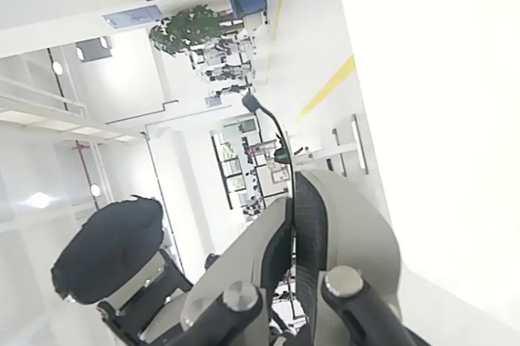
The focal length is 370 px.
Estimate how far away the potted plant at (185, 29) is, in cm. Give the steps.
Physical size ≈ 104.6 cm
Edge pixels: (152, 43), (219, 15)
Size in the image = sqrt((219 - 152)^2 + (43 - 15)^2) = 73 px
Depth = focal length * physical size / size in the image = 370 * 104.6 / 73 = 530.2 cm
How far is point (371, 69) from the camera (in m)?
0.622
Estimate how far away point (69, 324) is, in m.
5.851
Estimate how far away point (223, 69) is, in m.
6.419
